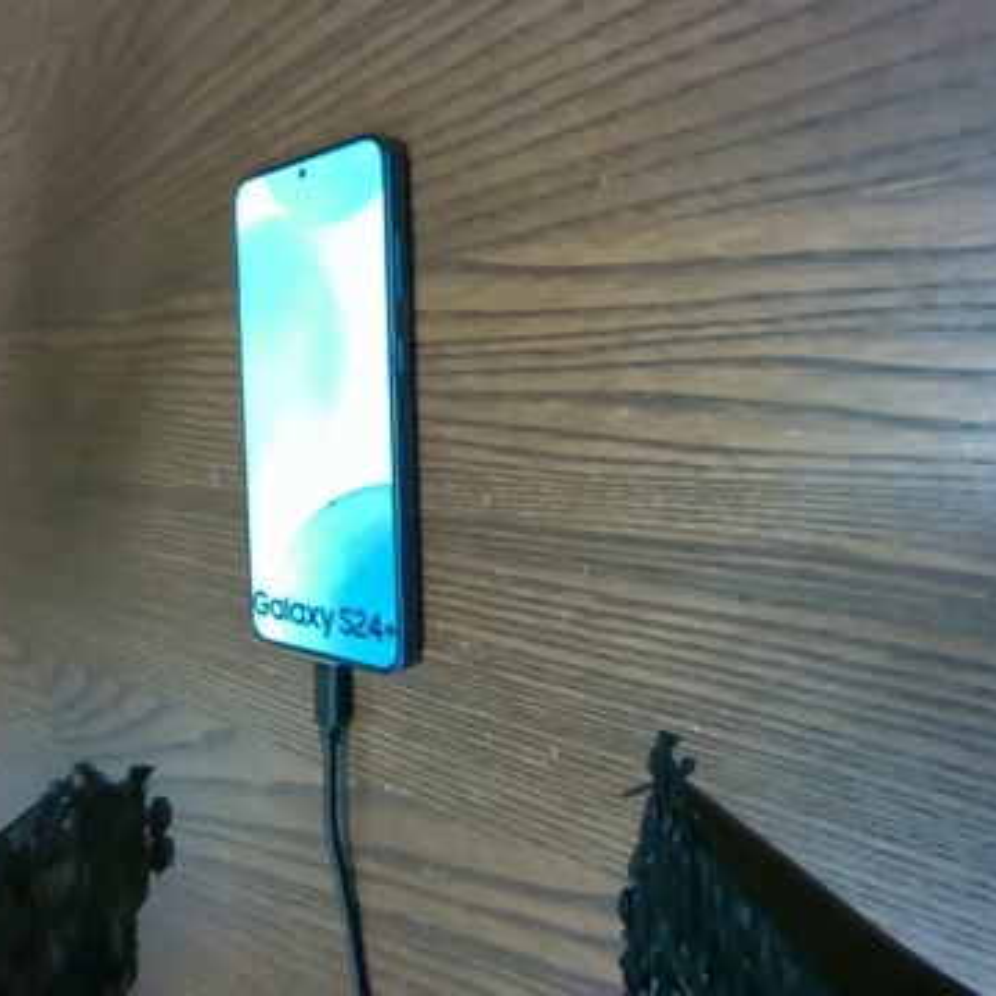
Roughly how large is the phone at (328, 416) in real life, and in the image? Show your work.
True size ≈ 15.6 cm
Edges: (318, 152), (339, 661)
Size in pixels = √((339 − 318)² + (661 − 152)²) = 509 px
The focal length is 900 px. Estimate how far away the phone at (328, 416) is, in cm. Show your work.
Distance = focal length × true size ÷ size in pixels = 900 × 15.6 ÷ 509 = 27.6 cm
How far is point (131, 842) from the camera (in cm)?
9.0
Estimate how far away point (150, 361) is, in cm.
36.2
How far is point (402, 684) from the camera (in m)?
0.28
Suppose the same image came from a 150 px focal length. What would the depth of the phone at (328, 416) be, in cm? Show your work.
Distance = focal length × true size ÷ size in pixels = 150 × 15.6 ÷ 509 = 4.6 cm
